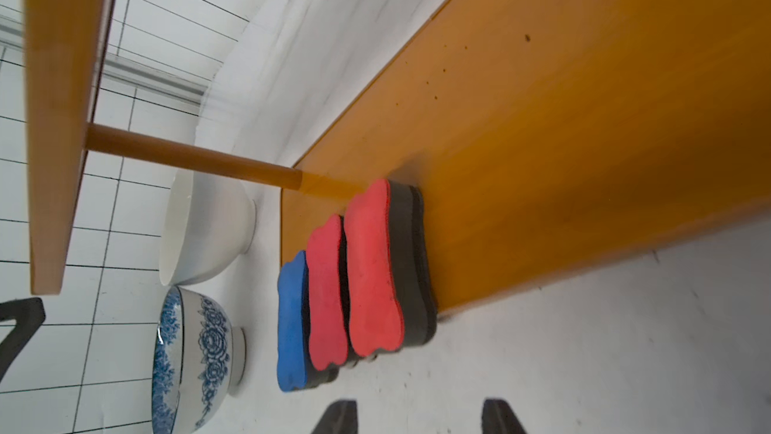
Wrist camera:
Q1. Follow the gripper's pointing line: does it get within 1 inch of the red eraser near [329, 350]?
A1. No

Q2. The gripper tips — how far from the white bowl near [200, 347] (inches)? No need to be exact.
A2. 12 inches

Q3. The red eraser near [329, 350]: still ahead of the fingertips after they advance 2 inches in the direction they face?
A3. Yes

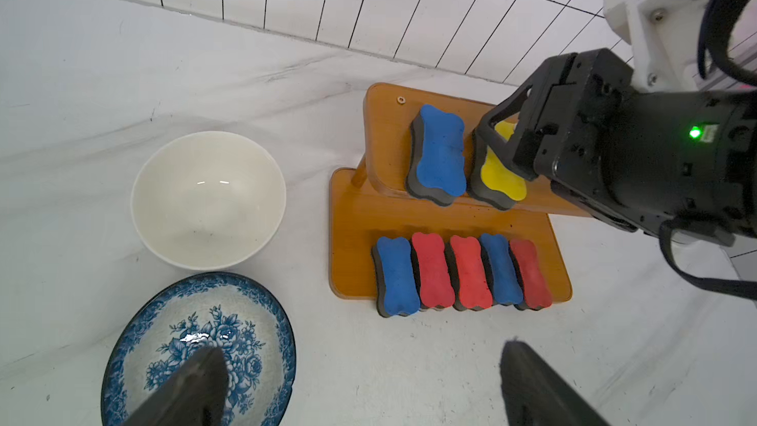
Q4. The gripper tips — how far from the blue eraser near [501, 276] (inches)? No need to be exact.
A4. 12 inches

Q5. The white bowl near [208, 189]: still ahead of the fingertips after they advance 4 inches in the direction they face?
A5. Yes

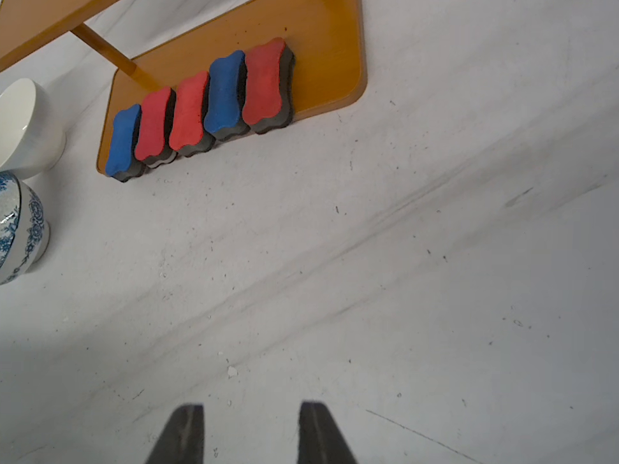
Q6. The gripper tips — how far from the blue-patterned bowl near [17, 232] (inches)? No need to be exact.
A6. 16 inches

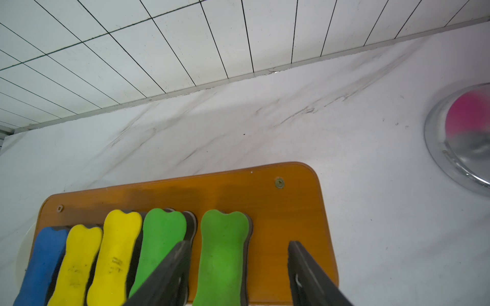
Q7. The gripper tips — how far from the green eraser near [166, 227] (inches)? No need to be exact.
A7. 3 inches

